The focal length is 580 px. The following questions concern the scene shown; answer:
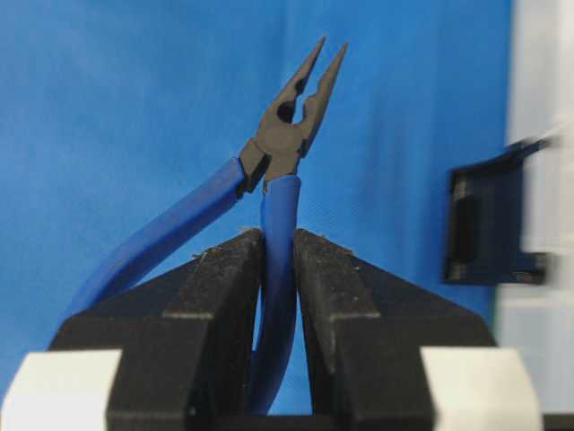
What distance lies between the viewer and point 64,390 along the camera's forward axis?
2.61 inches

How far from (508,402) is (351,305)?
3.2 centimetres

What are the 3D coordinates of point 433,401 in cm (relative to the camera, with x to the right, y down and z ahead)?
(1.8, 2.1, 7.0)

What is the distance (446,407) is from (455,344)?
1.3 centimetres

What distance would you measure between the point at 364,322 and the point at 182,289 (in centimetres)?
3.2

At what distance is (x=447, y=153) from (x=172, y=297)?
0.623ft

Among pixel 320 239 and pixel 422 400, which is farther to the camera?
pixel 320 239

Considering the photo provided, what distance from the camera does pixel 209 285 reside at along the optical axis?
10.3cm

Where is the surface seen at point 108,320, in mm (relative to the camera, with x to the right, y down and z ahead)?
(-26, 14, 86)

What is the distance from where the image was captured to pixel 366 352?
8.0 cm

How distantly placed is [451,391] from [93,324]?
0.05 m

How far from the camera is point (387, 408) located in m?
0.07

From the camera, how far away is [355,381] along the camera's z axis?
0.246 ft

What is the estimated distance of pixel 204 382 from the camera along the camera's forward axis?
80mm

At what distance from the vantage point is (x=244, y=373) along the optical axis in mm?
125

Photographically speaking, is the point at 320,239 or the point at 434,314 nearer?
the point at 434,314

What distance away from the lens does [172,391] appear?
0.07 metres

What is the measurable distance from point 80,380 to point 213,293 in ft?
0.11

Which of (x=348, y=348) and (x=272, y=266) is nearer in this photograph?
(x=348, y=348)

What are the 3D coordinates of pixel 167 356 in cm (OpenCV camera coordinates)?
(-1.5, 1.8, 7.7)

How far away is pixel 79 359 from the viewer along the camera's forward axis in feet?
0.24
